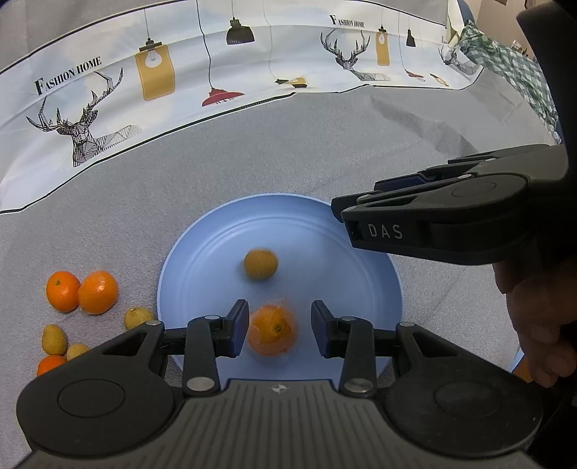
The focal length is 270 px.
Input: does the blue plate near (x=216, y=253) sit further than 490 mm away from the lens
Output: no
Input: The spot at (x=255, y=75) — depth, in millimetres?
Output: Roughly 467 mm.
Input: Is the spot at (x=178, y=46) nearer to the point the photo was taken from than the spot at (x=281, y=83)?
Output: yes
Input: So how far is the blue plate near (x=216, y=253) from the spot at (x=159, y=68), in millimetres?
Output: Best guess: 375 mm.
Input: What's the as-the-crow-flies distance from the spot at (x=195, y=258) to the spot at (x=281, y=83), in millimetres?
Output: Looks like 415 mm.
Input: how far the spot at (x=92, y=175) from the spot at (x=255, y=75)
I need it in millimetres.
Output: It comes to 364 mm.
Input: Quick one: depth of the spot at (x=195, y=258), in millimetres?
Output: It's about 232 mm away.
